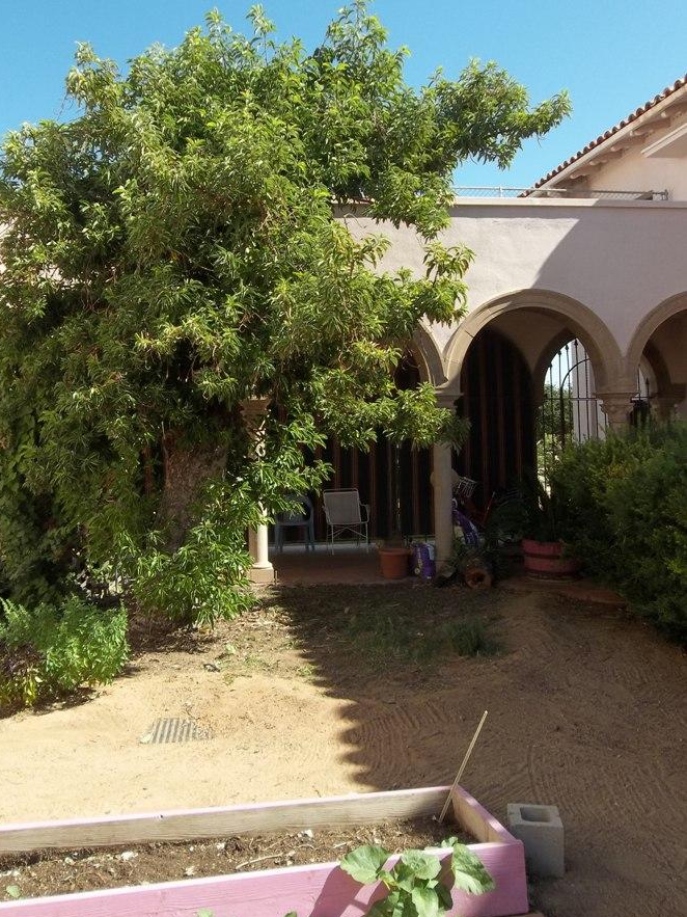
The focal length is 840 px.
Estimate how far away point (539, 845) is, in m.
3.41
